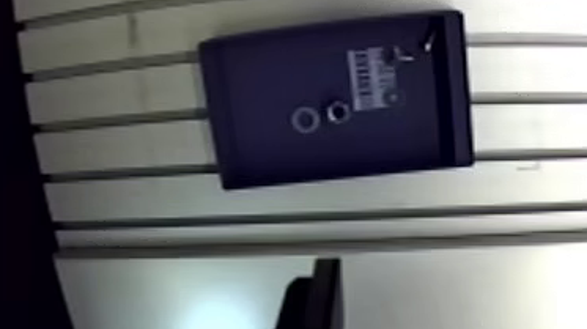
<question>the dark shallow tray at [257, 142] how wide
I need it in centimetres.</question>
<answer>13.1cm</answer>
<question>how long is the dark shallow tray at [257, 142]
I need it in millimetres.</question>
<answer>211mm</answer>
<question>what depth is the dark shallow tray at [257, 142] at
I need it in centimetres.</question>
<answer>50.6cm</answer>
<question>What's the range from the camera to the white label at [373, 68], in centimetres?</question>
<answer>48.3cm</answer>
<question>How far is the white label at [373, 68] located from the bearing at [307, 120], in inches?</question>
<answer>2.8in</answer>
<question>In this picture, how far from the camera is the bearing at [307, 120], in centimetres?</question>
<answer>49.8cm</answer>
